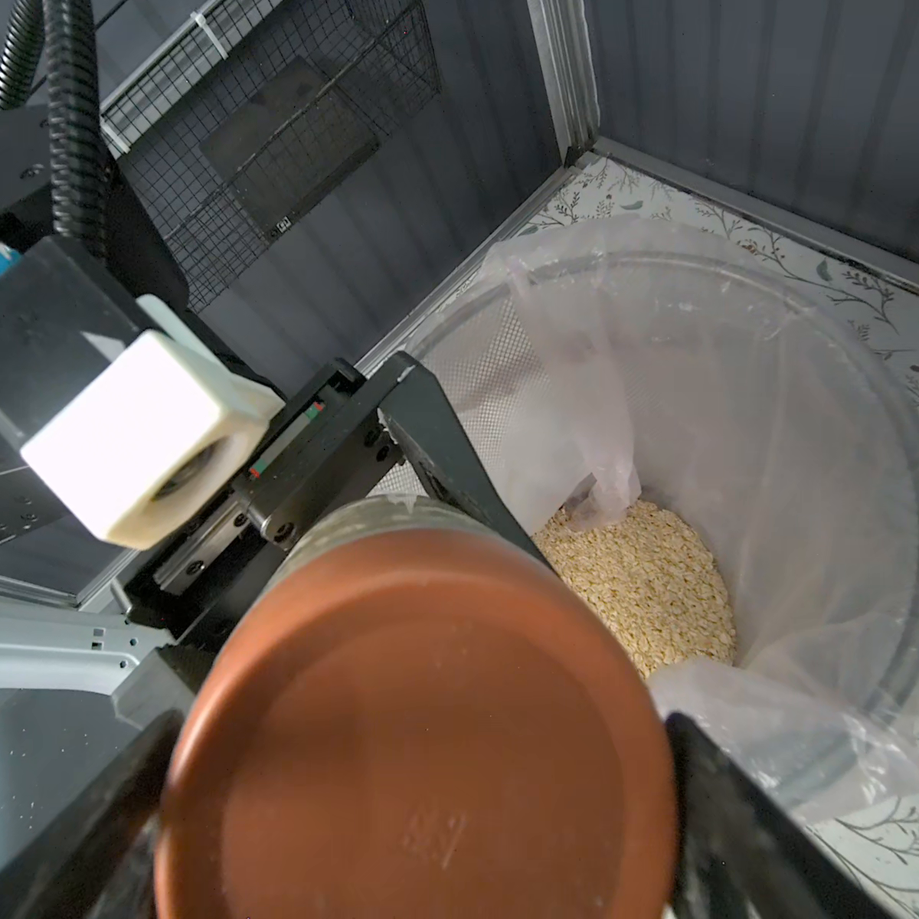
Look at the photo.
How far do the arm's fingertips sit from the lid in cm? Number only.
2.4
